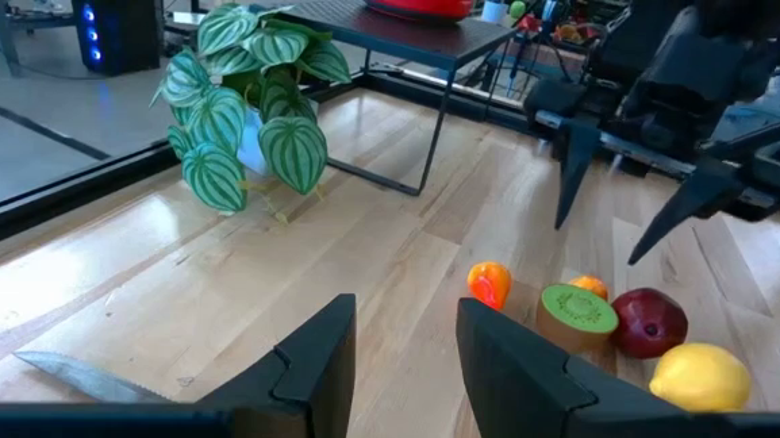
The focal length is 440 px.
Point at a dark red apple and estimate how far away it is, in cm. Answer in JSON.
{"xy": [649, 333], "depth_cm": 28.3}
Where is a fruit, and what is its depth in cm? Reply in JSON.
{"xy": [699, 380], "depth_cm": 25.3}
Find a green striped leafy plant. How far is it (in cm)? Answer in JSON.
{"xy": [234, 79], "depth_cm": 37.4}
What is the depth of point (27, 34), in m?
3.44
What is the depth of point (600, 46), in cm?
58.1
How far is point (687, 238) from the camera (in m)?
0.48
